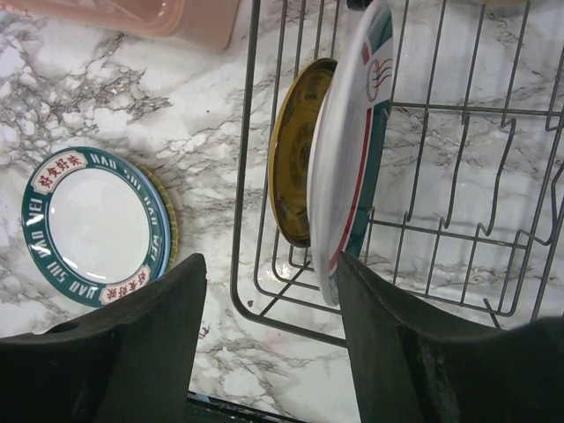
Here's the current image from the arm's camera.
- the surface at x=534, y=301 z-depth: 31.0 cm
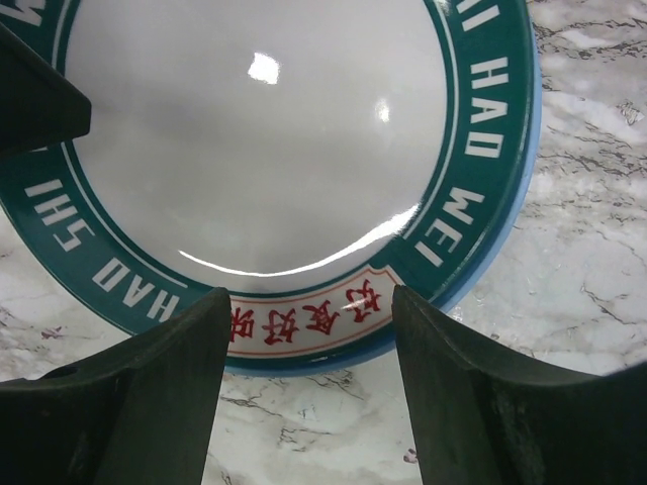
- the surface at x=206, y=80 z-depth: 16.3 cm
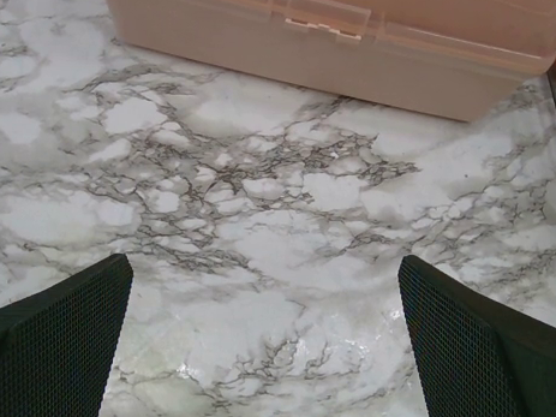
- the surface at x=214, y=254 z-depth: 41.3 cm
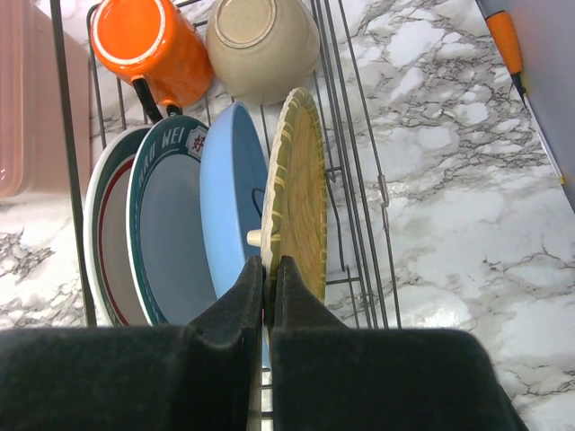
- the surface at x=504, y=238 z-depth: 33.4 cm
